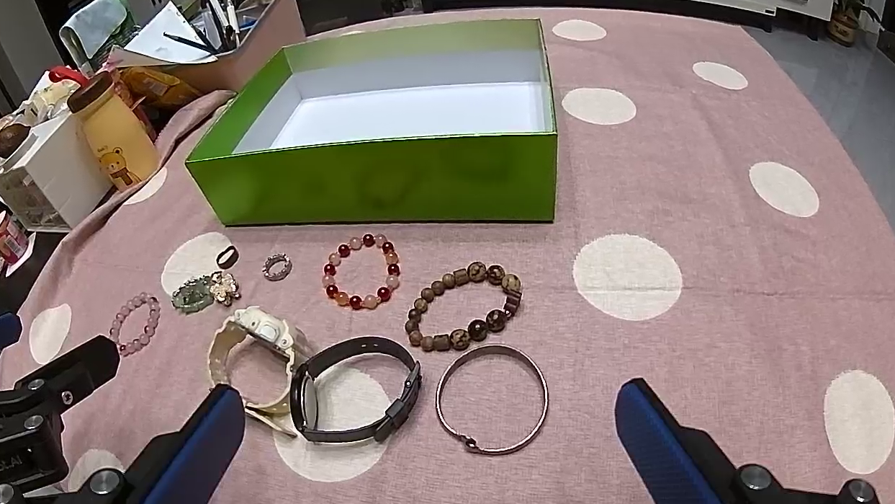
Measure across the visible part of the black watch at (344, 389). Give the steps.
Physical size ≈ 6.6 cm
Edges: (291, 389), (419, 389)
Apparent size = 419 − 291 = 128 px
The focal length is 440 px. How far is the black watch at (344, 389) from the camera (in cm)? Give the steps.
Depth = focal length × physical size / apparent size = 440 × 6.6 / 128 = 22.7 cm
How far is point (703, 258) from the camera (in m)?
0.258
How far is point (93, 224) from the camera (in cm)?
39.4
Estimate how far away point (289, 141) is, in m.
0.424
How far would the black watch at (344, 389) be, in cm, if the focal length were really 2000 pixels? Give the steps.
Depth = focal length × physical size / apparent size = 2000 × 6.6 / 128 = 103.1 cm
